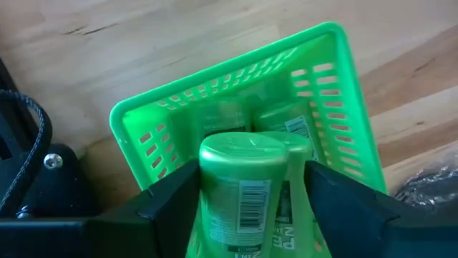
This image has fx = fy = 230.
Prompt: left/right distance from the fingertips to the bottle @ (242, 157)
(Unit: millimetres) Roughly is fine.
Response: left 6

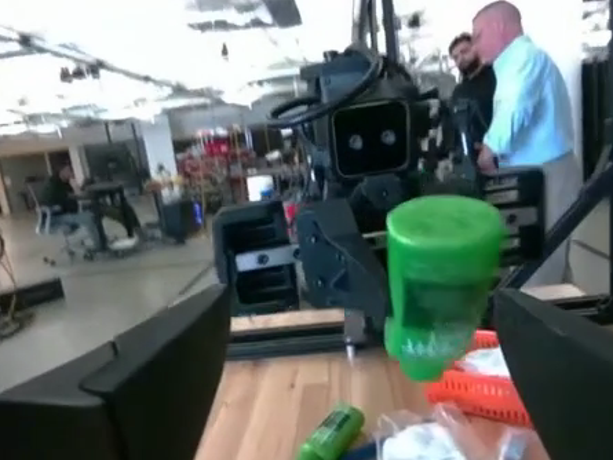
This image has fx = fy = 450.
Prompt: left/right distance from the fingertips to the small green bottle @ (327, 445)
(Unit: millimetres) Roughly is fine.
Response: left 9

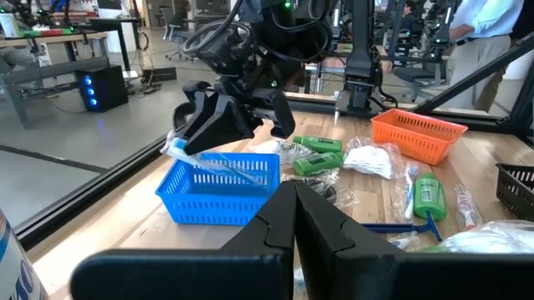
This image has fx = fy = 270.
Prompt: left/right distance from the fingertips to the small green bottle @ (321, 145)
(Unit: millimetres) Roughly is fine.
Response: right 92

